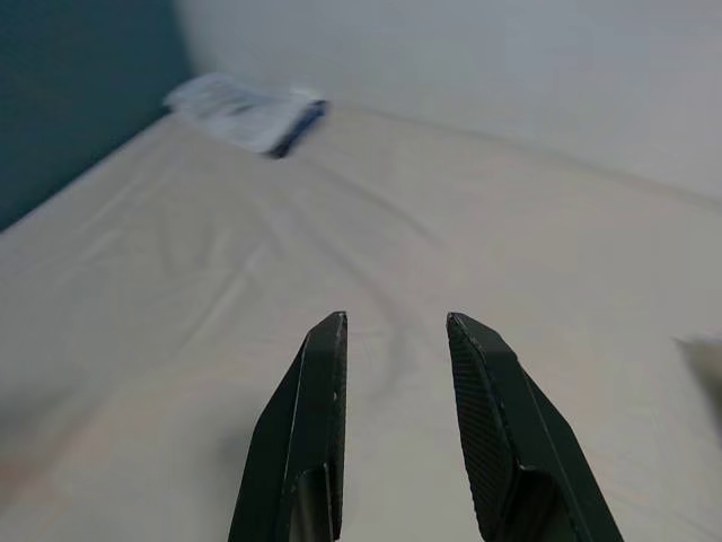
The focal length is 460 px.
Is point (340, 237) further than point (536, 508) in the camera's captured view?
Yes

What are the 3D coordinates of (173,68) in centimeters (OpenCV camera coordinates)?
(-37.7, -39.6, 91.6)

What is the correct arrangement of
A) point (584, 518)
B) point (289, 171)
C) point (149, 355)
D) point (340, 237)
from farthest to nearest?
point (289, 171) > point (340, 237) > point (149, 355) > point (584, 518)

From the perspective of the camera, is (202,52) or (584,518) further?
(202,52)

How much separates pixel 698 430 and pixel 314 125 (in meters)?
0.74

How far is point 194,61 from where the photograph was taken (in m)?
0.96

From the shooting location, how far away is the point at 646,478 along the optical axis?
42.2 centimetres

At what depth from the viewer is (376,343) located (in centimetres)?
51.0

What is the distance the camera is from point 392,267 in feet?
1.97

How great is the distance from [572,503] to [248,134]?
34.63 inches

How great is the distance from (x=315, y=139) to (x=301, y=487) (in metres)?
0.83

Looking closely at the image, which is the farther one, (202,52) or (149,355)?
(202,52)

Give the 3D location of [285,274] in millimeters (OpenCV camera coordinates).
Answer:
(-98, 12, 602)

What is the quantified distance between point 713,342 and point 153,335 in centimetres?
65.9

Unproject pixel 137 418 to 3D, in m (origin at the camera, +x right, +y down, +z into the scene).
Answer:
(-0.231, 0.158, 0.470)

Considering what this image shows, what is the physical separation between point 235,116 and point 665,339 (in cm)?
79.6

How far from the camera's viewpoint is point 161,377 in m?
0.50

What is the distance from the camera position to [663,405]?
0.47 meters

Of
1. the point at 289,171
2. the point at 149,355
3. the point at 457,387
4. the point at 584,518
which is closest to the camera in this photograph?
the point at 584,518

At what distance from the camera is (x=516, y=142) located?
0.84m

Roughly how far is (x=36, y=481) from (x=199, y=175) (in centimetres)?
52.2

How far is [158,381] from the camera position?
500mm

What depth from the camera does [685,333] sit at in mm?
538
